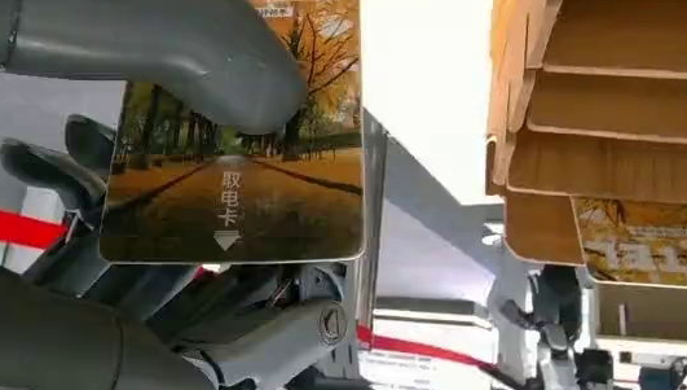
What depth does the camera see pixel x=654, y=8 at, in centimetres? Just the number. -> 18.1
How far off is pixel x=685, y=126 from whoever took this picture, in centimetres? Just the number. -> 18.9
Depth-wise, which is further back, pixel x=613, y=20 or pixel x=318, y=381? -> pixel x=318, y=381
What's the as-the-crow-flies distance from pixel x=575, y=362 to pixel x=613, y=20, in centimetres? Just the number. -> 190.7
Pixel x=575, y=362 is less than 80 cm from camera, true? -> No.
Can you estimate how far pixel x=625, y=172 is from pixel x=377, y=48, in centimetres? Just the number. -> 17.9
